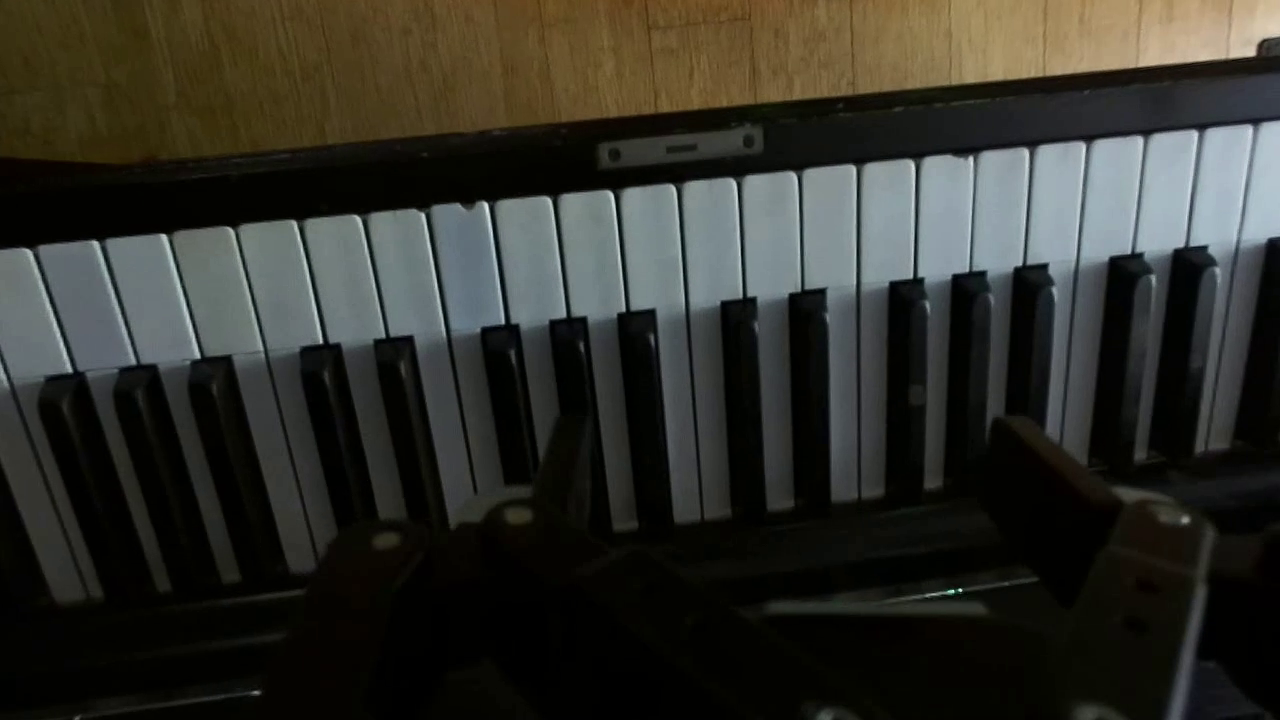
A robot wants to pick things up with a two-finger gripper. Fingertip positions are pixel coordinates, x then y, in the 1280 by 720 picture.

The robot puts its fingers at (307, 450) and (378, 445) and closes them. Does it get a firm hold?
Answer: Yes

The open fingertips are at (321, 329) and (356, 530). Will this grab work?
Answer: Yes

